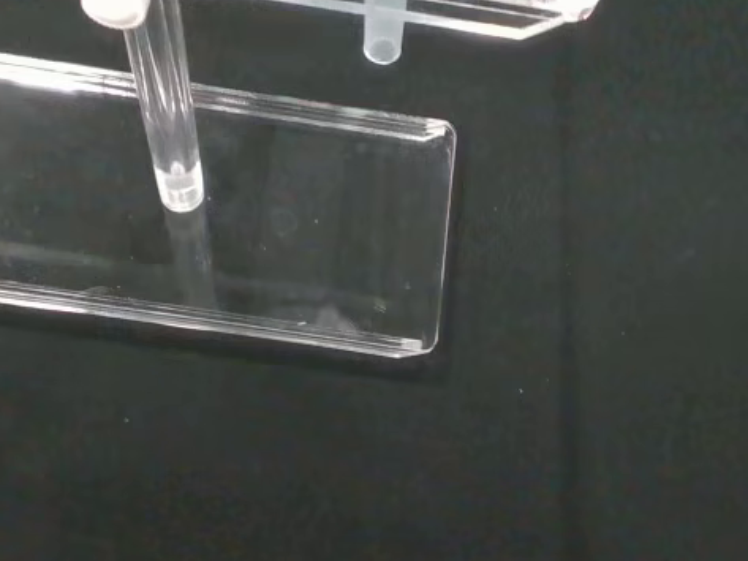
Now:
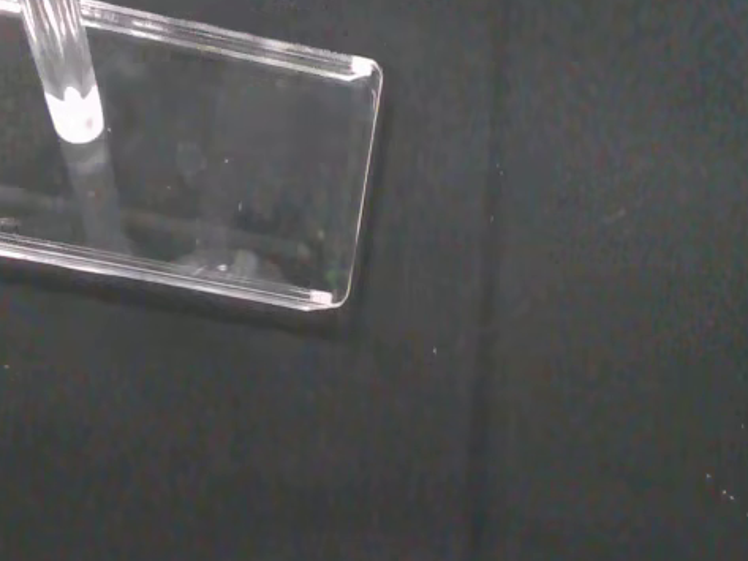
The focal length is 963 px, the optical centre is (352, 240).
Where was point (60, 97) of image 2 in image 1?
[168, 171]
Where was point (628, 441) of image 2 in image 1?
[715, 472]
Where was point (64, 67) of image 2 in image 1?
[173, 143]
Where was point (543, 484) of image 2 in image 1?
[635, 516]
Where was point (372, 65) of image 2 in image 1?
[445, 126]
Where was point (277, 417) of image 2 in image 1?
[376, 460]
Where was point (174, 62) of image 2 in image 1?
[262, 133]
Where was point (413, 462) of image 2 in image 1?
[508, 498]
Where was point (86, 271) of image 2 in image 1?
[192, 328]
